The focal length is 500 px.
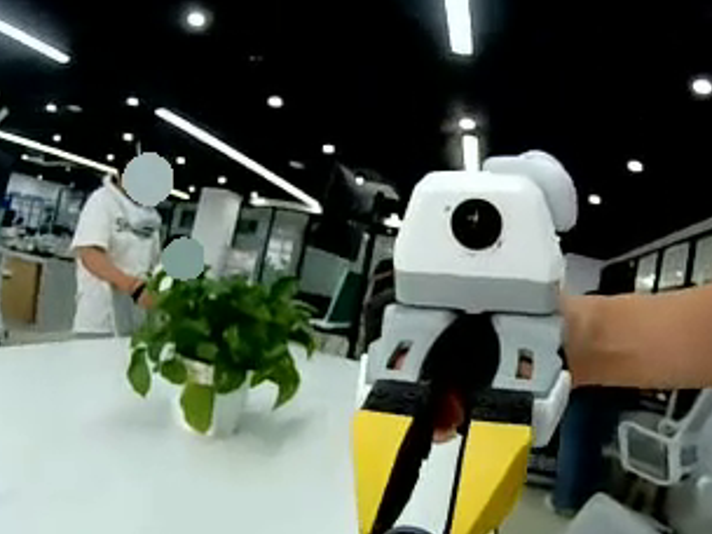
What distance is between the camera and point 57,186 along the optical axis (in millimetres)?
5586

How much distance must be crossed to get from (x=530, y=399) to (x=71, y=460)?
663 mm

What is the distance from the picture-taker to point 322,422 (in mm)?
1060

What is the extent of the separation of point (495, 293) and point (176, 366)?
0.69 meters

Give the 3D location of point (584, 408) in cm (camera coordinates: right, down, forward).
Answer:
(142.9, 85.2, 277.4)

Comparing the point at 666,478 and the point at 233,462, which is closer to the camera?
the point at 233,462

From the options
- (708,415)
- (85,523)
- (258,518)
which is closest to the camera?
(85,523)

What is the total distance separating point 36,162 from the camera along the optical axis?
212.34 inches

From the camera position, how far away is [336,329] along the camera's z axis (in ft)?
7.20

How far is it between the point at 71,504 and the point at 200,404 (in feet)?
1.05

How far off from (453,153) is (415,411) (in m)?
5.63

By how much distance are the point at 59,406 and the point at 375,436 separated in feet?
2.76

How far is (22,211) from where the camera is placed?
527.6 cm

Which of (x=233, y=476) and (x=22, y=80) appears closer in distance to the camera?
(x=233, y=476)

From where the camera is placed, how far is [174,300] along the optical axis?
82.4 cm

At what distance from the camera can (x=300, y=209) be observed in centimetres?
595.2

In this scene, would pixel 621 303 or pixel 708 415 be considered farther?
pixel 708 415

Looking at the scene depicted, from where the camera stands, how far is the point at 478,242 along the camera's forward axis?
21.8 cm

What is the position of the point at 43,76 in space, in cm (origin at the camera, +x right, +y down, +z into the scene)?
(-359.4, -236.1, 462.0)

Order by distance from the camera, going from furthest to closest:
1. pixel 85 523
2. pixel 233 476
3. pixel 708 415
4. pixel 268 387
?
pixel 708 415 > pixel 268 387 > pixel 233 476 > pixel 85 523

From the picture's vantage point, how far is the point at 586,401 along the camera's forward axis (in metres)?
2.78

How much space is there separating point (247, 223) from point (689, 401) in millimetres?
5071

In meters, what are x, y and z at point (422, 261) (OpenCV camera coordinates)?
(0.031, -0.003, 0.229)
